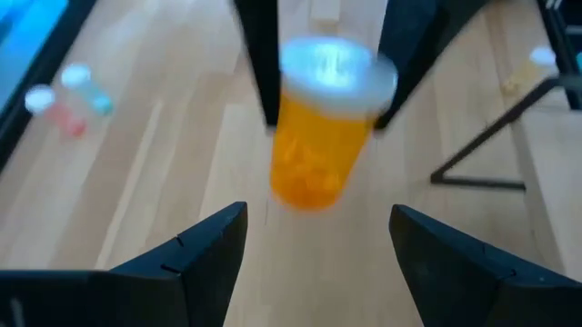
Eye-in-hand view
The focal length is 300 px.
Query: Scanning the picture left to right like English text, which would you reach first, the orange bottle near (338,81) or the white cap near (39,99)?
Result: The white cap.
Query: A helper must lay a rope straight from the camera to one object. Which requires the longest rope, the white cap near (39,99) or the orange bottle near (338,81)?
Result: The white cap.
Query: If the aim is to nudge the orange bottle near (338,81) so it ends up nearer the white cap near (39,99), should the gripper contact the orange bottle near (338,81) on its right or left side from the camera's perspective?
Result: Right.
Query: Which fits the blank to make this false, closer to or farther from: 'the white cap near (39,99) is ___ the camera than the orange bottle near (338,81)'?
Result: Closer to.
